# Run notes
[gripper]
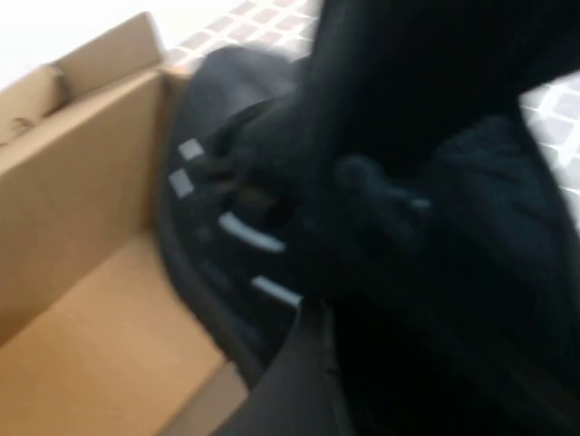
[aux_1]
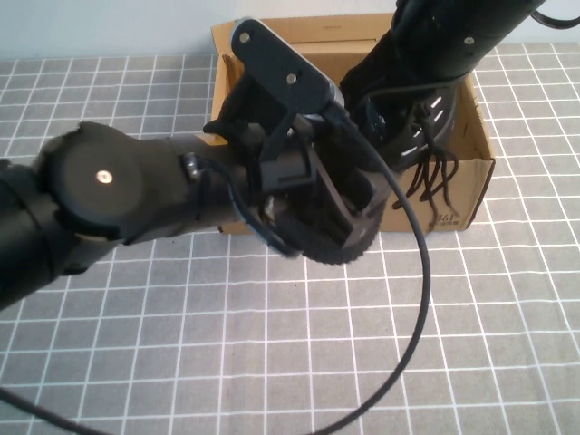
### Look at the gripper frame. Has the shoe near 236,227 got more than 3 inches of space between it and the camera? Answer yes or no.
Yes.

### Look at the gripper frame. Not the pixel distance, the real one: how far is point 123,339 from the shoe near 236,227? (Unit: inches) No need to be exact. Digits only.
12

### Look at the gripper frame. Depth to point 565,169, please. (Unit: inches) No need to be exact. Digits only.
19

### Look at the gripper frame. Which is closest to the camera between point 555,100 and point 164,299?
point 164,299

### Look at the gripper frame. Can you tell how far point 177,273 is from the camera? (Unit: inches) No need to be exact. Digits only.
6

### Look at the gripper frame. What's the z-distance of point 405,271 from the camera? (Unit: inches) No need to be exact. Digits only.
4

